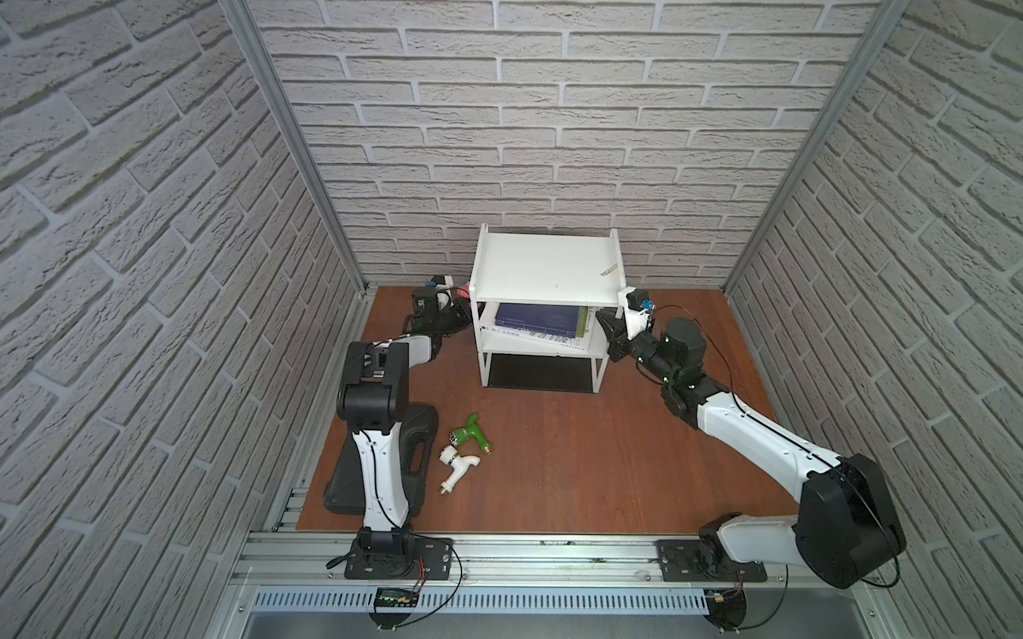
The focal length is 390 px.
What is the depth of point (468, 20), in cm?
72.8
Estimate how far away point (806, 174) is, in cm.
92.9
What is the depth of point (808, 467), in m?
0.455
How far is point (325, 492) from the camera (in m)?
0.781
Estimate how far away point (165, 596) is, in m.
0.599
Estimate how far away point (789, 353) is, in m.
0.989
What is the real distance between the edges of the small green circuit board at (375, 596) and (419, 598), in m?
0.085
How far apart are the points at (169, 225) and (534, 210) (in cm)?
75.0
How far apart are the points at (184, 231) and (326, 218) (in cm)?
44.9
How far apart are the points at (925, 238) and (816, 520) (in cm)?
54.6
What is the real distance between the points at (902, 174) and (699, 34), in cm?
45.1
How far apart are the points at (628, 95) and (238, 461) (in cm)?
108.8
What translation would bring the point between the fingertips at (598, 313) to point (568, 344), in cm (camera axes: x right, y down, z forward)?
-5.4, 6.7, 6.1
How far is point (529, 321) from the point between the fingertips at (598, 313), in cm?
16.0
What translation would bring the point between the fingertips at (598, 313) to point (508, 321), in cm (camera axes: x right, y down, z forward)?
-18.9, 1.7, 7.5
